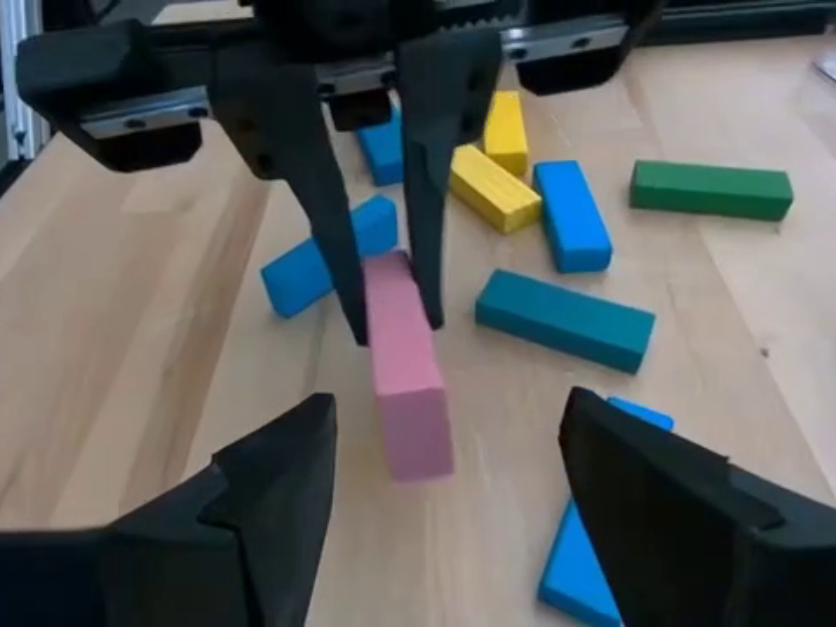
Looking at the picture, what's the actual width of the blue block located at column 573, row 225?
1.1 in
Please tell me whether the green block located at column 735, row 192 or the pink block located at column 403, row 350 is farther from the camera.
The green block
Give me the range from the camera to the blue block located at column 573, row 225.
10.9 in
